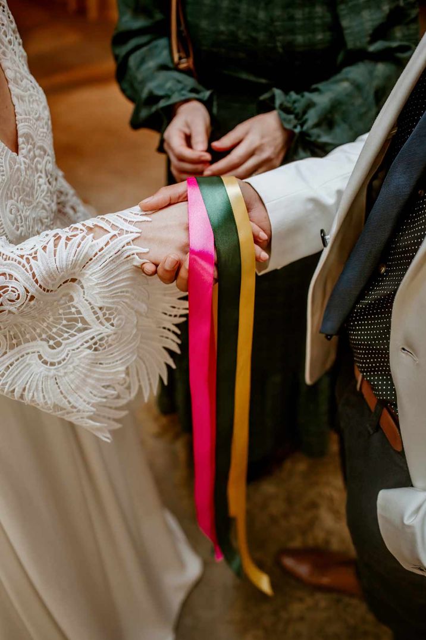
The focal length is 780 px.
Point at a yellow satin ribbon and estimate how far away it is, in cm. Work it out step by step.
Position in the image: (244, 388)
Edge pixels: (235, 179), (264, 592)
Apparent span = sqrt((264 - 235)^2 + (592 - 179)^2) = 414 px
Real span: about 57.6 cm
Depth = focal length * real span / apparent span = 780 * 57.6 / 414 = 108.5 cm
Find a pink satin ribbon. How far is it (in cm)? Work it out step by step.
Position in the image: (202, 360)
Edge pixels: (192, 178), (218, 559)
Apparent span = sqrt((218 - 192)^2 + (559 - 178)^2) = 382 px
Real span: about 49.1 cm
Depth = focal length * real span / apparent span = 780 * 49.1 / 382 = 100.3 cm
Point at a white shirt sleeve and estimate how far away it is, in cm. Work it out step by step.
Position in the image: (303, 201)
Edge pixels: (261, 272), (365, 134)
Apparent span = sqrt((365 - 261)^2 + (272 - 134)^2) = 173 px
Real span: about 22.1 cm
Depth = focal length * real span / apparent span = 780 * 22.1 / 173 = 99.6 cm
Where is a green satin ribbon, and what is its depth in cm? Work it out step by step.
Position in the image: (225, 348)
Edge pixels: (219, 179), (238, 573)
Apparent span = sqrt((238 - 219)^2 + (573 - 179)^2) = 394 px
Real span: about 51.5 cm
Depth = focal length * real span / apparent span = 780 * 51.5 / 394 = 102.0 cm
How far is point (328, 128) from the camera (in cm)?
112.8
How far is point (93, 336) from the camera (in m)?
0.943
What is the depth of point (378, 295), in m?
0.943
